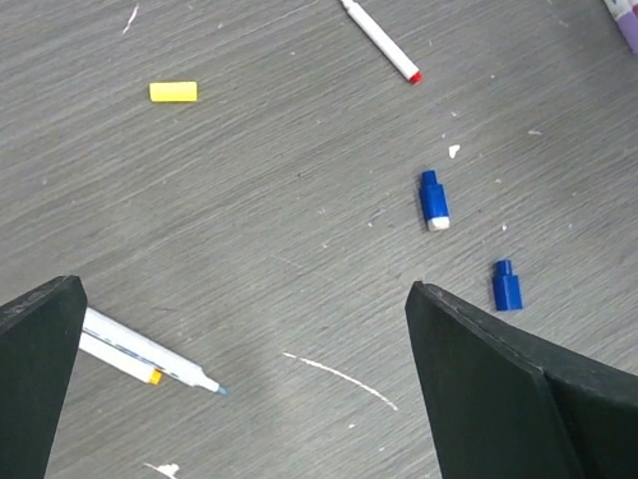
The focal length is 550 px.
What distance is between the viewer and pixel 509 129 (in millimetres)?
409

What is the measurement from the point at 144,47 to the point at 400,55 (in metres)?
0.18

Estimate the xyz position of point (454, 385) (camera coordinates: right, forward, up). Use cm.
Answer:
(2.7, 11.8, -3.0)

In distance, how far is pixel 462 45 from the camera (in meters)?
0.41

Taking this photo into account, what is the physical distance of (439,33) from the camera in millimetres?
411

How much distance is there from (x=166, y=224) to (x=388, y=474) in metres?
0.21

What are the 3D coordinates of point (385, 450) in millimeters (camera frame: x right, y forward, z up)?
(40, 348, -129)

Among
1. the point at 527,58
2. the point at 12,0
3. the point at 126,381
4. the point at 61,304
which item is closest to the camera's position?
the point at 61,304

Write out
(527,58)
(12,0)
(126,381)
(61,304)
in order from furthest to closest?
1. (527,58)
2. (12,0)
3. (126,381)
4. (61,304)

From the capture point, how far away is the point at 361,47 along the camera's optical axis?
39.5 centimetres

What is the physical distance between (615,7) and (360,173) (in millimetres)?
248

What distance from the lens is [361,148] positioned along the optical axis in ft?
1.25

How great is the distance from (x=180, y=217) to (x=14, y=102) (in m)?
0.13

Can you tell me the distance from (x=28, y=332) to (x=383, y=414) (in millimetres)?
279

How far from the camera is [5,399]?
9.6cm

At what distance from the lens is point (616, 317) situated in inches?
15.75

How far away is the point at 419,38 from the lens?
1.335ft

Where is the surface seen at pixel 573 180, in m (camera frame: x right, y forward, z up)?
(0.178, 0.413, 0.042)

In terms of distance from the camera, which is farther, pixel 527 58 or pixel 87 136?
pixel 527 58

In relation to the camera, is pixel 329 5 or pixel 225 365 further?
pixel 329 5

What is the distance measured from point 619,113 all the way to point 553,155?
0.220 ft

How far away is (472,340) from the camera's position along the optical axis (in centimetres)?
10.8

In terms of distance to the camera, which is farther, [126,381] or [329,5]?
[329,5]
